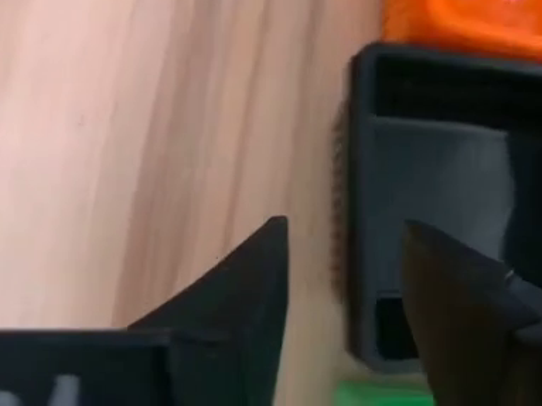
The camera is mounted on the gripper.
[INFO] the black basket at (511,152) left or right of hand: right
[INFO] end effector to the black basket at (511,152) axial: 14.3 centimeters
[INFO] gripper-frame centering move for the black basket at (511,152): 10.2 centimeters right, then 3.2 centimeters down
